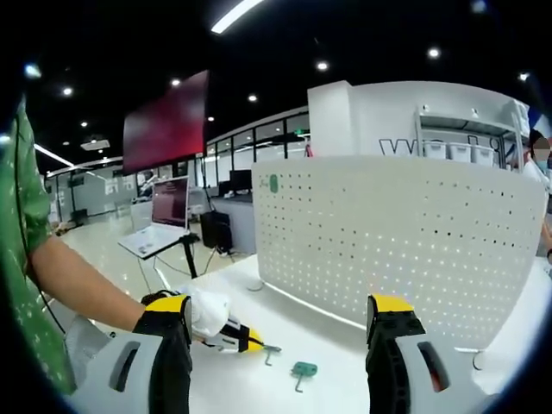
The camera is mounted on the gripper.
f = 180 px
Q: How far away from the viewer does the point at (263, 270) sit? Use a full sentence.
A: The photo places the point at (263, 270) at a depth of 54.1 centimetres.
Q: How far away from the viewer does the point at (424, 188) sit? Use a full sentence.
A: The photo places the point at (424, 188) at a depth of 21.6 centimetres.
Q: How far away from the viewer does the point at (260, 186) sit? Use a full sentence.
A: The photo places the point at (260, 186) at a depth of 47.9 centimetres.
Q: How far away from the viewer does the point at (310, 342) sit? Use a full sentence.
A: The photo places the point at (310, 342) at a depth of 31.3 centimetres.
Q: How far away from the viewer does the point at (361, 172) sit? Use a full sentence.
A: The photo places the point at (361, 172) at a depth of 28.8 centimetres.
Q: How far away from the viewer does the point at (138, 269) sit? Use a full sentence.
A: The photo places the point at (138, 269) at a depth of 198.4 centimetres.
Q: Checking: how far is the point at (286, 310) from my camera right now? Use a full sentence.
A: The estimated depth of the point at (286, 310) from the camera is 42.4 centimetres.
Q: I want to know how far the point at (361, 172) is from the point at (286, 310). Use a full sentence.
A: The segment joining the point at (361, 172) and the point at (286, 310) has a length of 37.3 centimetres.
